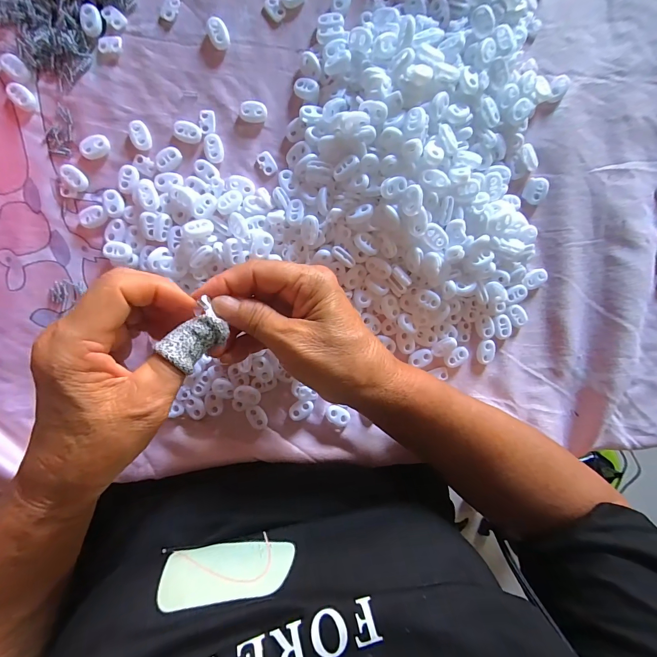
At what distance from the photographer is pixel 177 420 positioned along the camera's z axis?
0.954 ft

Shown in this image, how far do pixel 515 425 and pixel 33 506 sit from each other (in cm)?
30.7

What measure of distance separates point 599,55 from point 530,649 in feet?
1.408

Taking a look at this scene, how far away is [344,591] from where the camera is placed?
0.615 feet

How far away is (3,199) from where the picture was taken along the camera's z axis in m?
0.270

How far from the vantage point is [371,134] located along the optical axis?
9.80 inches

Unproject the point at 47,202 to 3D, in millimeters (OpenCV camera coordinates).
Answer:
(-227, -101, 271)

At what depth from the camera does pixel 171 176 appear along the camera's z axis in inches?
10.80

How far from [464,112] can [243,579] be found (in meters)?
0.356

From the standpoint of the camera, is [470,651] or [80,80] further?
[80,80]

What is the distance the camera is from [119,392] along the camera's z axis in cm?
18.0

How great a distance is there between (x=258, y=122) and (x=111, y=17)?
0.135 meters

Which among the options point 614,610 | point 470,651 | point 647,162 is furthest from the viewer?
point 647,162

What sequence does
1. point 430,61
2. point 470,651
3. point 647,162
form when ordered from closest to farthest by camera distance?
1. point 470,651
2. point 430,61
3. point 647,162

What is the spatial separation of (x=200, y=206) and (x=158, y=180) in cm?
4.3

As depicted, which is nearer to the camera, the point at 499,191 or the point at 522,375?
the point at 499,191

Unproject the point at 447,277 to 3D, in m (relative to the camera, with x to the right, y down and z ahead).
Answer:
(0.099, -0.042, 0.278)

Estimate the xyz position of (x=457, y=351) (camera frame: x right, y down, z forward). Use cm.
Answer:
(11.5, 2.1, 29.9)

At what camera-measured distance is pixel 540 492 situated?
246 millimetres

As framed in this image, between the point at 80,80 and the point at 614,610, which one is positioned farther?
the point at 80,80

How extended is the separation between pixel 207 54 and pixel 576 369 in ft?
1.377

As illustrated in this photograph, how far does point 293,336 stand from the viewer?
7.94 inches

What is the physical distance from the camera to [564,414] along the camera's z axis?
313 mm
